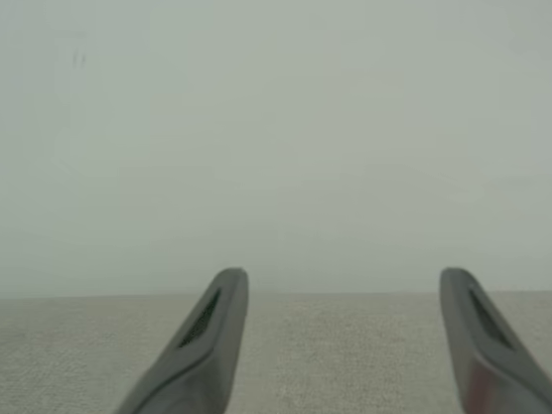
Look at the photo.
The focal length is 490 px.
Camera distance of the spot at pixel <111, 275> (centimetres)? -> Estimated at 77.7 cm.
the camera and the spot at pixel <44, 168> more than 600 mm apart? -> Yes
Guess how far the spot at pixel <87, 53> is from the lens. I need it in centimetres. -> Roughly 68.3 cm from the viewpoint.
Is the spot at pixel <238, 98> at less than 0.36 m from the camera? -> No
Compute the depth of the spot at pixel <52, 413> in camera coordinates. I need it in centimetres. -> It's roughly 35.1 cm from the lens.
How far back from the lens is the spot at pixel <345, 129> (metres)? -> About 0.626 m.
